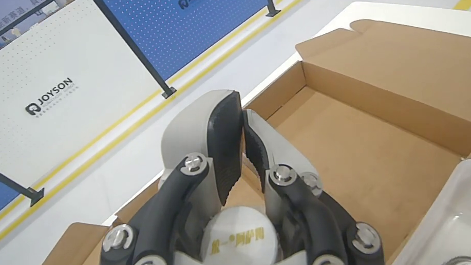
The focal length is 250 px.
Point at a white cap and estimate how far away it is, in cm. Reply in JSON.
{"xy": [239, 238], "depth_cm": 9.0}
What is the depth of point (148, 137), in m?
2.008
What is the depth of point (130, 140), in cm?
207.5
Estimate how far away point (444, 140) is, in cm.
33.3
